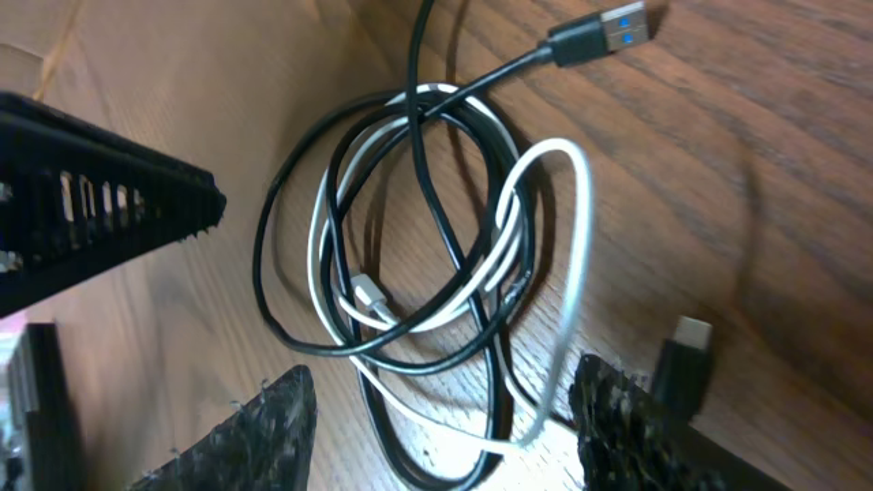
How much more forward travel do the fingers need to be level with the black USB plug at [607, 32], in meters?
Looks like 0.085m.
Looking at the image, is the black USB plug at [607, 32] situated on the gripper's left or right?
Right, that's it.
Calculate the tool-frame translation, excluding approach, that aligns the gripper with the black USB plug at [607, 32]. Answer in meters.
It's 0.056m right and 0.074m up in the gripper's frame.
